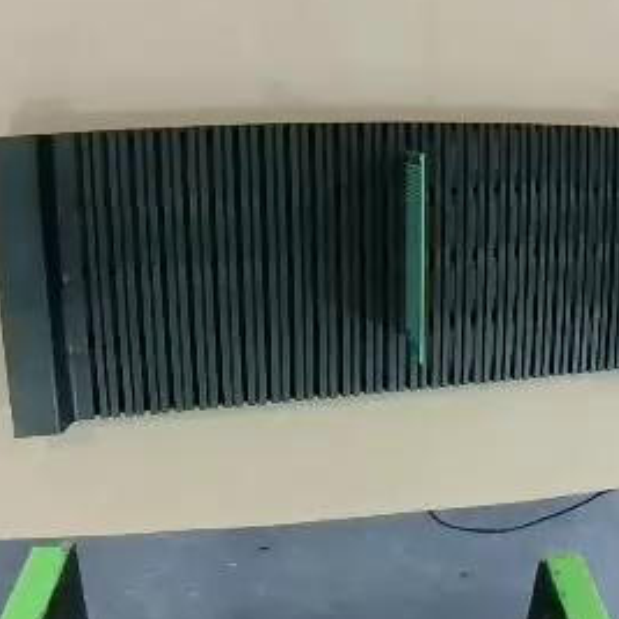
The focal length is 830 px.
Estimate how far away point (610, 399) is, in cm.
61.7
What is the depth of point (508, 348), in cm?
56.4
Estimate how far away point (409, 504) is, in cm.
60.1
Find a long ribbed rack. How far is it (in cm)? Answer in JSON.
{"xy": [202, 272], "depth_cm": 50.6}
